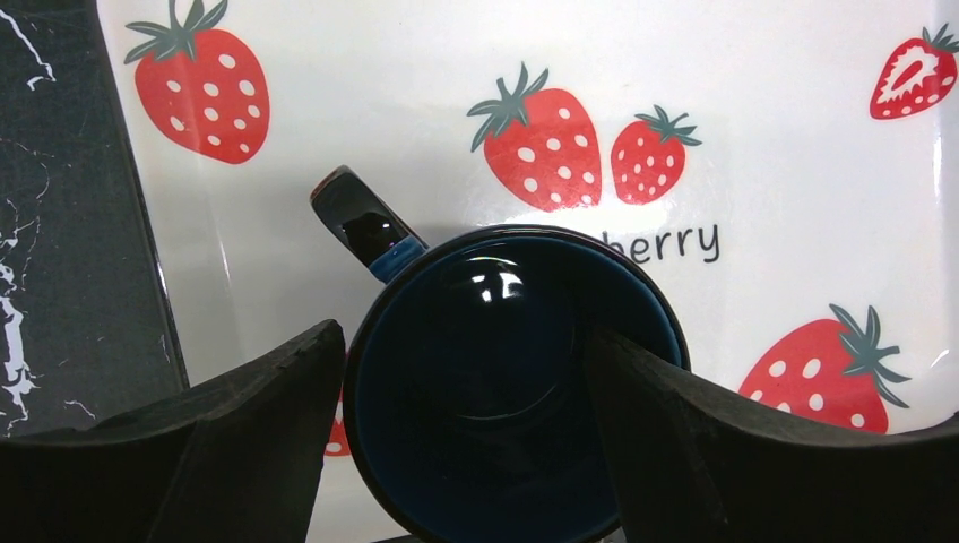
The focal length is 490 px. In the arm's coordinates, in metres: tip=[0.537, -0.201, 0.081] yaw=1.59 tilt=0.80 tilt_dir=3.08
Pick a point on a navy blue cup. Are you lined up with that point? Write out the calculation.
Navy blue cup: at (471, 424)
Going straight down, the gripper lands at: (462, 334)
Offset right in the picture ≈ 0.001 m
Offset up in the picture ≈ -0.028 m
Picture right, in the arm's axes = (cos(yaw), sin(yaw)) = (cos(1.59), sin(1.59)) = (-0.019, 1.000)
Picture up, in the arm's axes = (-sin(yaw), cos(yaw)) = (-1.000, -0.019)
Move = offset right × picture right + offset up × picture up = 0.001 × (-0.019, 1.000) + (-0.028) × (-1.000, -0.019) = (0.028, 0.002) m
New position = tip + move = (0.537, -0.201) + (0.028, 0.002) = (0.565, -0.199) m
Distance to move = √(0.028² + 0.002²) = 0.028 m
Lined up (within 0.02 m)? 0.028 ≥ 0.02, so no
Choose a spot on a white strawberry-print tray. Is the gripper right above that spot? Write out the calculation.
White strawberry-print tray: at (720, 132)
Going straight down, the gripper lands at: (462, 334)
Offset right in the picture ≈ 0.113 m
Offset up in the picture ≈ 0.075 m
Picture right, in the arm's axes = (cos(yaw), sin(yaw)) = (cos(1.59), sin(1.59)) = (-0.019, 1.000)
Picture up, in the arm's axes = (-sin(yaw), cos(yaw)) = (-1.000, -0.019)
Move = offset right × picture right + offset up × picture up = 0.113 × (-0.019, 1.000) + 0.075 × (-1.000, -0.019) = (-0.077, 0.112) m
New position = tip + move = (0.537, -0.201) + (-0.077, 0.112) = (0.460, -0.089) m
Distance to move = √((-0.077)² + 0.112²) = 0.136 m
Lined up (within 0.02 m)? 0.136 ≥ 0.02, so no
